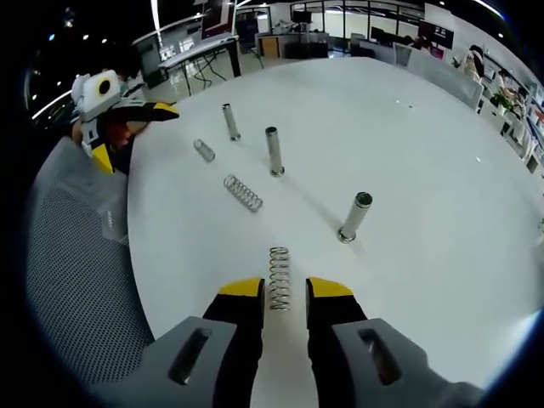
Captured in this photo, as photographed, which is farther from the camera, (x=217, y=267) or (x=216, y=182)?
(x=216, y=182)

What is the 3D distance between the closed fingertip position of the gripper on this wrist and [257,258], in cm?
3.3

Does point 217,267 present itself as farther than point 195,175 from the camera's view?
No

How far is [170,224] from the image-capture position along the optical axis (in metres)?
0.18

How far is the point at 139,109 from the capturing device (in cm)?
19.4

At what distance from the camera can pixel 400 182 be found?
17.7cm

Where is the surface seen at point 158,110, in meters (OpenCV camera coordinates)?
(-0.188, -0.141, 0.208)

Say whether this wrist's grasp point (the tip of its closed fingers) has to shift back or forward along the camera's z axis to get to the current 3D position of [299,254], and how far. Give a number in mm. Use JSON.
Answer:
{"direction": "forward", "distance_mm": 20}

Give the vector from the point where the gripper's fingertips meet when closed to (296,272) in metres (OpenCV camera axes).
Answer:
(0.010, -0.004, 0.012)

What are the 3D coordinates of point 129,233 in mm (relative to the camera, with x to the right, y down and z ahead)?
(-202, 44, 179)

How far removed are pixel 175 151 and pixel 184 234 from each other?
0.17m

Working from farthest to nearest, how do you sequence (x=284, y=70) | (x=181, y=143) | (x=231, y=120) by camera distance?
1. (x=284, y=70)
2. (x=181, y=143)
3. (x=231, y=120)

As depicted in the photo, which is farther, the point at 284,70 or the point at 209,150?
the point at 284,70

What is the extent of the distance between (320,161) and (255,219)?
0.344 ft

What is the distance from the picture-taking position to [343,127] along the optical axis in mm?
248

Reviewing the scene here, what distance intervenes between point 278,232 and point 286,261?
0.094 ft

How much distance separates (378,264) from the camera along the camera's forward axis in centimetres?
13.0

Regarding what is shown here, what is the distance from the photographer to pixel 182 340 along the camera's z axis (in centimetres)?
4.3

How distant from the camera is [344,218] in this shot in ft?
0.53

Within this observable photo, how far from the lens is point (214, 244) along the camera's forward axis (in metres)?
0.16

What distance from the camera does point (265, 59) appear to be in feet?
10.99

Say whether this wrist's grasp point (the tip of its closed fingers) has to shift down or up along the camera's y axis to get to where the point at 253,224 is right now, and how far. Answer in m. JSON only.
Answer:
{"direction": "up", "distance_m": 0.040}

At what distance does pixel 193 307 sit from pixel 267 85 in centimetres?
48.3

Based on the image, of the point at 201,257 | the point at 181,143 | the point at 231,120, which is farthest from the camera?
the point at 181,143

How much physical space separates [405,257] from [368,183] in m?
0.09

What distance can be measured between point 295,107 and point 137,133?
43.5 centimetres

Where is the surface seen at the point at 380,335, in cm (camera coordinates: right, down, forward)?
(3.8, 5.0, 4.5)
